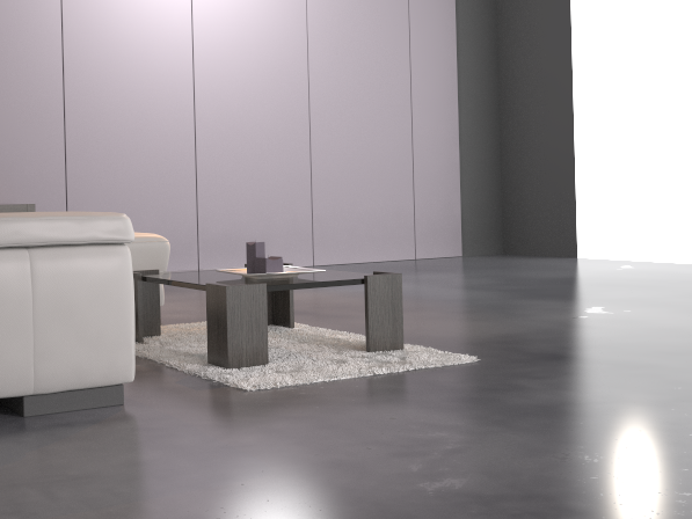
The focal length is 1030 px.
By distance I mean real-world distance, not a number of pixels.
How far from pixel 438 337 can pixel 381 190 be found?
4.47 metres

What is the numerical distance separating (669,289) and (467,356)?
8.71 ft

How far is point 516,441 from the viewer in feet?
7.83

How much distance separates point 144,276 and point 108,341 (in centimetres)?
116

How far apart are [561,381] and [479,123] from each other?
6.12 metres

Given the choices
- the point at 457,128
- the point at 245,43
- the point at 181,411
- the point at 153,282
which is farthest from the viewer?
the point at 457,128

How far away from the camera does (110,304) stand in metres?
2.76

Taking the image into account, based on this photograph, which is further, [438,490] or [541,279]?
[541,279]

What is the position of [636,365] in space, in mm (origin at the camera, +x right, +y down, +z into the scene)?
(915, 332, 3381)

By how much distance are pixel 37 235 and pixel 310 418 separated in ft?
2.79

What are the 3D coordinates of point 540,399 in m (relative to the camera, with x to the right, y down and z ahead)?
(0.52, 0.37, 2.86)

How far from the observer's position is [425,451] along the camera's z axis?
231cm

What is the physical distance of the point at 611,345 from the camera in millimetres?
3797

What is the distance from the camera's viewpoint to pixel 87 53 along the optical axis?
7.00m

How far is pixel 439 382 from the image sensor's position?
10.2 ft

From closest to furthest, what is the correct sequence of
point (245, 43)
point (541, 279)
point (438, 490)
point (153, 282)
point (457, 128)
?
point (438, 490) < point (153, 282) < point (541, 279) < point (245, 43) < point (457, 128)

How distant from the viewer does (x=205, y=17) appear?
24.6ft

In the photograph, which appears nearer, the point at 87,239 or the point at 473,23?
the point at 87,239

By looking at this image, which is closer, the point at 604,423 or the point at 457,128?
the point at 604,423

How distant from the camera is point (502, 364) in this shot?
3429mm

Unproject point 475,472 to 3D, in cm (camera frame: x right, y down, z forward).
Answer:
(26, 43, 214)

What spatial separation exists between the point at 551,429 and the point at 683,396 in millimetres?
558

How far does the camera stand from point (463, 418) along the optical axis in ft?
8.62
